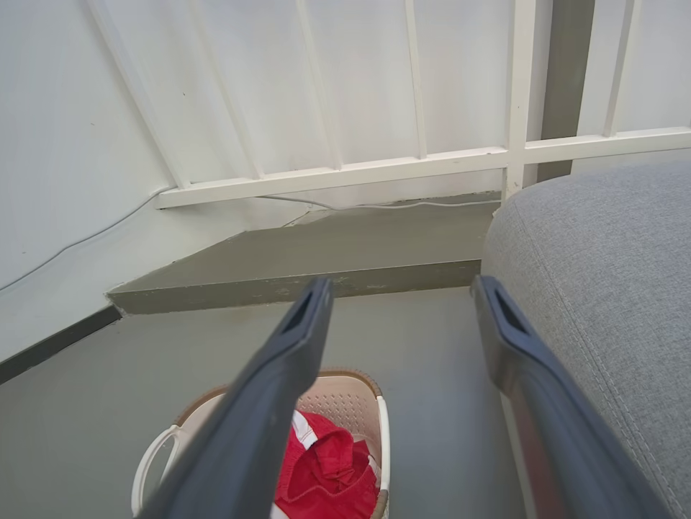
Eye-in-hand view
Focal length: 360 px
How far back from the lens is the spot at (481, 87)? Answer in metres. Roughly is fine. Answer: About 0.89m
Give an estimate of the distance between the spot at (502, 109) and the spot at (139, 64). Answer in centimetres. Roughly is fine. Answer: About 88cm
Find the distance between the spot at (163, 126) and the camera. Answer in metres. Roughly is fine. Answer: About 0.86m
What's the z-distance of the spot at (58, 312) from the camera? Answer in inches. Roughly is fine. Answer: About 35in
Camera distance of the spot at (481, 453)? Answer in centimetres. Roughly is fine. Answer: About 49cm
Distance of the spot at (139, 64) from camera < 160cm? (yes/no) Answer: Yes
